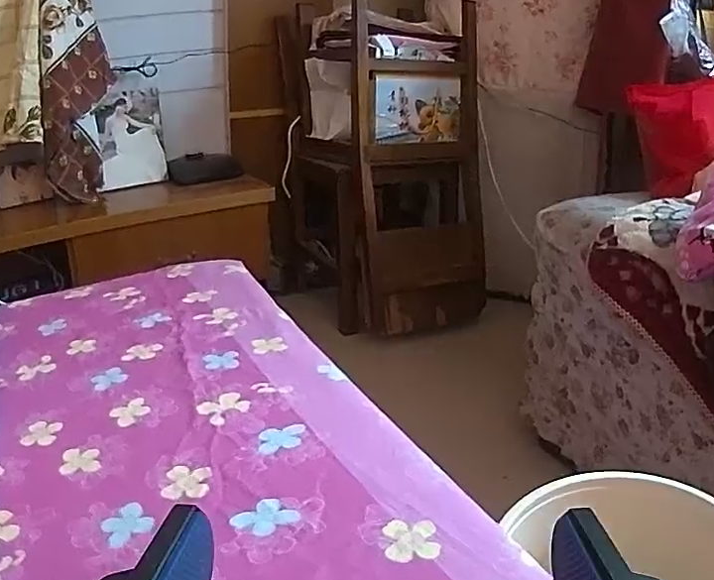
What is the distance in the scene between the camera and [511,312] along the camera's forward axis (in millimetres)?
1806

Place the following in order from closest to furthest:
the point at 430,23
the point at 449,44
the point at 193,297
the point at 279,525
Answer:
the point at 279,525 < the point at 193,297 < the point at 449,44 < the point at 430,23

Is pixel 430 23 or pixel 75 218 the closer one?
pixel 75 218

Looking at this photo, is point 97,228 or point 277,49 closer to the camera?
point 97,228

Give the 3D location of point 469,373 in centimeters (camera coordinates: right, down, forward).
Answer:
(27.5, 20.1, 146.9)

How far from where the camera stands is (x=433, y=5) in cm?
171.6

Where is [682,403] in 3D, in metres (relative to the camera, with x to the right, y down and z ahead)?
(0.461, 0.149, 0.767)

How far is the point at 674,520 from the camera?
506 mm

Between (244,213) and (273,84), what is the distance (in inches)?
20.06

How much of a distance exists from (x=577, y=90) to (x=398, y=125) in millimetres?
560

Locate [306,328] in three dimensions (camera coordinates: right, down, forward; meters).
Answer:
(-0.142, 0.108, 1.731)

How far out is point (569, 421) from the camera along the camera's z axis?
1.054 metres

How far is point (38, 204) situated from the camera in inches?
60.83

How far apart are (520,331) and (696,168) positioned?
82.5 centimetres

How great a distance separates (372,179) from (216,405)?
1133 millimetres

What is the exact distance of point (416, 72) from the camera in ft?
5.074

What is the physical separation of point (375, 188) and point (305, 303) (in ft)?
1.529

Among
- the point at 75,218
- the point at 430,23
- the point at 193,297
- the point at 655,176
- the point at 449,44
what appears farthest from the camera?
the point at 430,23

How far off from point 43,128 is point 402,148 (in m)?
0.922

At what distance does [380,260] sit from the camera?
155.1 cm

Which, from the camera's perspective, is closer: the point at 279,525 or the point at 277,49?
the point at 279,525

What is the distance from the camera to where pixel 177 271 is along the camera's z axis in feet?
2.808

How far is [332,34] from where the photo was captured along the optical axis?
4.941 ft
